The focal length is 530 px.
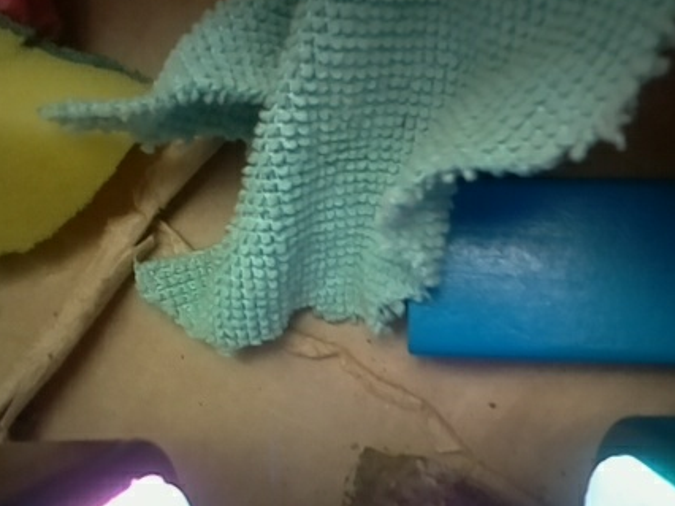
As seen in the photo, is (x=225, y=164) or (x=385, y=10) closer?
(x=385, y=10)

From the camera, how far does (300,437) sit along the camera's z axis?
0.10 meters

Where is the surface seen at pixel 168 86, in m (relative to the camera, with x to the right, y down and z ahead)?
(-0.024, -0.023, 0.075)

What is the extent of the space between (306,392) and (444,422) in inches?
1.06

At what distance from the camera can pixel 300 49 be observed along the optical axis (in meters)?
0.07

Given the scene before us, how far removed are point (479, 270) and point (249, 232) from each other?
3.6 cm

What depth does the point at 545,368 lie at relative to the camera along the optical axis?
0.09 metres

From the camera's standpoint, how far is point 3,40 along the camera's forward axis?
0.276 ft

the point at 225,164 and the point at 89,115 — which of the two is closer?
the point at 89,115

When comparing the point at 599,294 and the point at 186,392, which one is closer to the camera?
the point at 599,294

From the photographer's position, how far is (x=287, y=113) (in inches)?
2.97

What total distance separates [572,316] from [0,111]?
91mm

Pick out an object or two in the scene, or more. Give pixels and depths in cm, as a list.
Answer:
- blue block (618, 273): 7.7 cm
- light blue cloth (420, 91): 7.8 cm

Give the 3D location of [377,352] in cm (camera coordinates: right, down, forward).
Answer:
(0.8, 1.9, 10.0)

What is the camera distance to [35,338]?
0.10 meters

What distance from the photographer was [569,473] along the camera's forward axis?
0.298ft

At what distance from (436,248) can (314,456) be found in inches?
2.02

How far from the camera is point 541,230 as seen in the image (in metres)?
0.08
